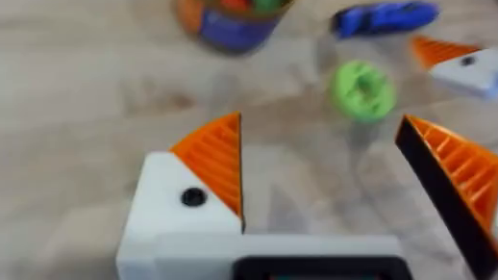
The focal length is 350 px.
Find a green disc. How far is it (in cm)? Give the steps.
Position in the image: (361, 88)
Edge pixels: (332, 79), (393, 105)
Size in the image = √((393 − 332)² + (105 − 79)²) = 66 px
Actual size ≈ 9.0 cm
Depth = focal length × actual size ÷ size in the image = 350 × 9.0 ÷ 66 = 47.7 cm
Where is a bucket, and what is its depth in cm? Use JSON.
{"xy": [236, 30], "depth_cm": 38.9}
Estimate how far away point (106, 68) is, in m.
0.39
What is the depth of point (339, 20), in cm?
52.2
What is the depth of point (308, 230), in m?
0.38
